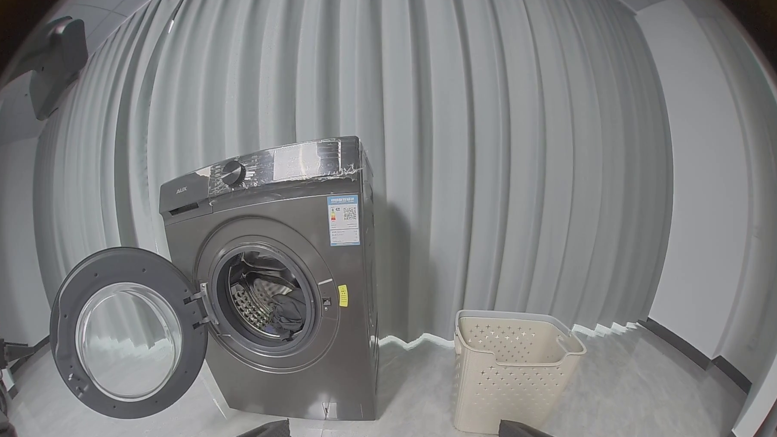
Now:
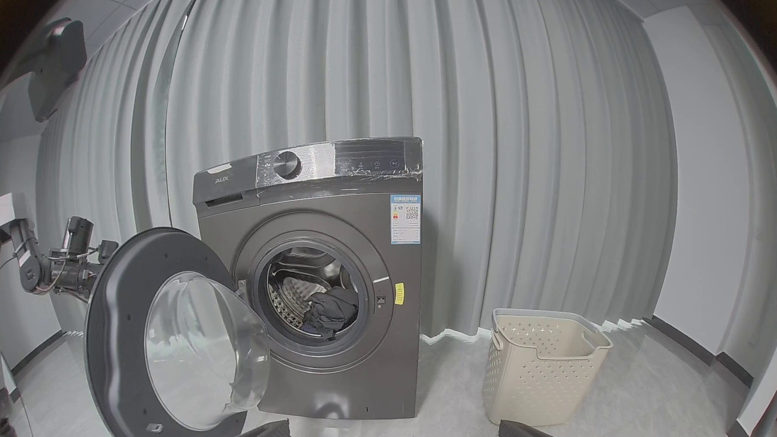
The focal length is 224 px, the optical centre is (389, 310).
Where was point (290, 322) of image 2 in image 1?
[253, 323]
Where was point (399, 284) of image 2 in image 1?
[342, 286]
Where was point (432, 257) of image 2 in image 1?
[403, 260]
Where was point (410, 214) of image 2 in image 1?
[347, 215]
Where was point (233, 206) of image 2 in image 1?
[191, 215]
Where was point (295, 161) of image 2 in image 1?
[239, 170]
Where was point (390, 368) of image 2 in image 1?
[343, 370]
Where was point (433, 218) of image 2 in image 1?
[404, 219]
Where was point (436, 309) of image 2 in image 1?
[412, 313]
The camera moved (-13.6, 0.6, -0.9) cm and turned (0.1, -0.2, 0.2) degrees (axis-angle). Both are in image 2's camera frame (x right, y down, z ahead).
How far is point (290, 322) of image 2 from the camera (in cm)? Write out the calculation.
Same point in image 1: (253, 323)
Lens distortion: too large to triangulate
Estimated depth: about 69.4 cm
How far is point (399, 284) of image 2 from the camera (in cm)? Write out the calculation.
Same point in image 1: (342, 286)
Lens distortion: small
With the camera's turn undone = (342, 286) rotated by (-0.1, 0.2, -0.2) degrees = (343, 287)
Disparity in x = 343 - 399 = -56 px
Pixels from centre = 343 - 389 = -46 px
Depth = (focal length * move right - pixels from centre * move ahead) / disparity = (224 * (-13.6) - (-46) * (-0.9)) / (-56) = (-3046.4 - 41.4) / (-56) = -3087.8 / (-56) = 55.1 cm
